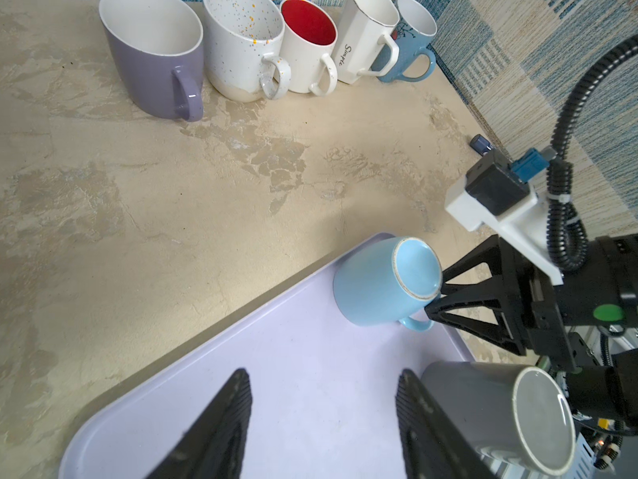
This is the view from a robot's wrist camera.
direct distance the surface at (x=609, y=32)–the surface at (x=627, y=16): 1 inch
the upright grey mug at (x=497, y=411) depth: 9 inches
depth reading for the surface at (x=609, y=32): 17 inches
